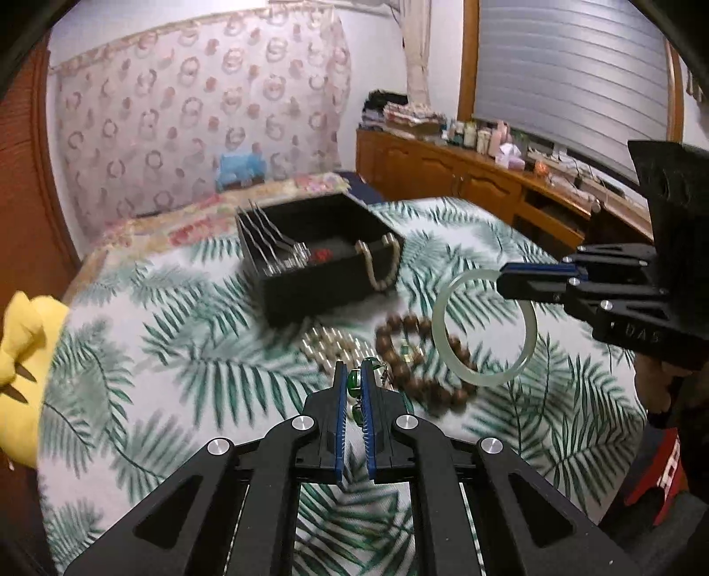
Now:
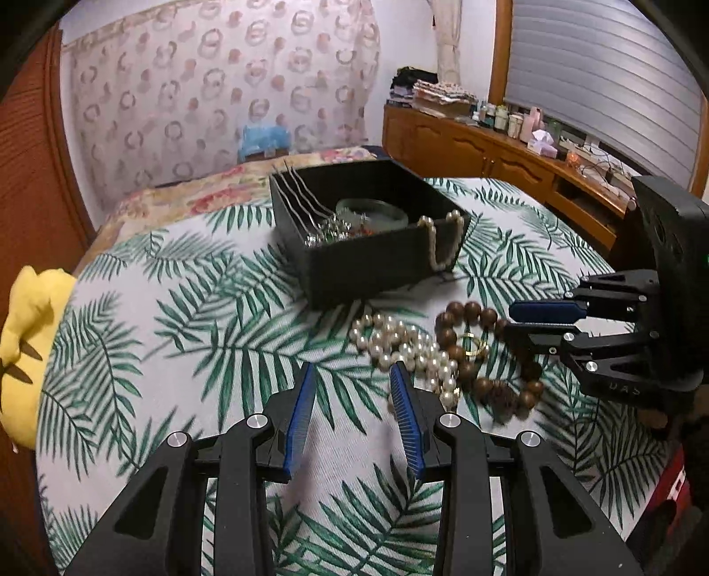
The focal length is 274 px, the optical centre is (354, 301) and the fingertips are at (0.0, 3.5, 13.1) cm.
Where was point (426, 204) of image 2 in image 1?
[371, 231]
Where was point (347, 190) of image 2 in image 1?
[306, 222]
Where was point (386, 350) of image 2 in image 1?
[329, 358]
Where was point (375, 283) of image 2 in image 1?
[324, 303]
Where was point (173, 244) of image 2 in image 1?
[155, 274]
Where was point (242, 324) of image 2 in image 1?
[214, 341]
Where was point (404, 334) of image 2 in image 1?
[344, 344]
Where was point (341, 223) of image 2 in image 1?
[299, 252]
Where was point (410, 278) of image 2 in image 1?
[355, 296]
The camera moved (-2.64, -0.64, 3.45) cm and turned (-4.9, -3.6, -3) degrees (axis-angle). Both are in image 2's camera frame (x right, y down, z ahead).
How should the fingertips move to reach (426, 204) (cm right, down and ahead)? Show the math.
Match in image 1: (371, 231)
Lens distortion: too large to triangulate
Estimated depth ≈ 22.7 cm
Right of the camera ≈ 6.5 cm
Down from the camera ≈ -8.7 cm
Offset = (right, down, depth) - fingertips = (6.5, -8.7, 22.7) - (0.0, 3.5, 13.1) = (6.5, -12.2, 9.6) cm
Would closing now pinch that exact spot? no
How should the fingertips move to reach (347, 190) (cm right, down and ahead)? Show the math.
Match in image 1: (306, 222)
Lens distortion: too large to triangulate
Estimated depth ≈ 26.2 cm
Right of the camera ≈ -0.7 cm
Down from the camera ≈ -11.3 cm
Offset = (right, down, depth) - fingertips = (-0.7, -11.3, 26.2) - (0.0, 3.5, 13.1) = (-0.7, -14.8, 13.1) cm
Would closing now pinch that exact spot? no
